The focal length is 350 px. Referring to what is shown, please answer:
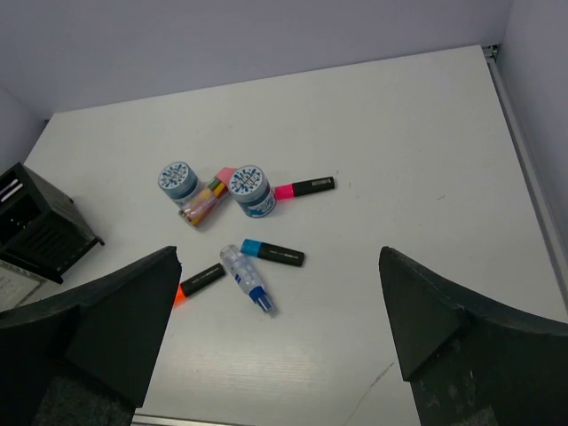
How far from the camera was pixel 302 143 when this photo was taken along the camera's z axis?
68.0cm

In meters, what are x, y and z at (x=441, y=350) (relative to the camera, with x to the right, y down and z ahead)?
(0.038, 0.035, 0.087)

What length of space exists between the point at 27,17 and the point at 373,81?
741 millimetres

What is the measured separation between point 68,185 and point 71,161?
0.250ft

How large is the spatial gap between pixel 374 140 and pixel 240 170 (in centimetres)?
25.1

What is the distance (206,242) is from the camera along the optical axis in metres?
0.614

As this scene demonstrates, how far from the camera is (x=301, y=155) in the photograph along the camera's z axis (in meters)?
0.664

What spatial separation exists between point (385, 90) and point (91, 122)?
0.738 meters

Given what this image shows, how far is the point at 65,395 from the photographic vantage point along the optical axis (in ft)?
0.252

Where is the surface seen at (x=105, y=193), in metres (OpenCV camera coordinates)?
(-0.403, -0.037, 0.747)

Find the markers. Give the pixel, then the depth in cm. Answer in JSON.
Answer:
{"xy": [273, 253], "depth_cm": 55.1}

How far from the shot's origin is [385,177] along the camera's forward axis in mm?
591

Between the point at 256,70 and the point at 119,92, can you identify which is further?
the point at 119,92

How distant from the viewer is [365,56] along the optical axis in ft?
2.477

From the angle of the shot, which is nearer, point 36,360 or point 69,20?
point 36,360

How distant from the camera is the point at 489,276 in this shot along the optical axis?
468 millimetres

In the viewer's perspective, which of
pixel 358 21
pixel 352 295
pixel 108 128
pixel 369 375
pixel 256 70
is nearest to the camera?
pixel 369 375

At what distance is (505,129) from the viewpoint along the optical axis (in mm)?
582
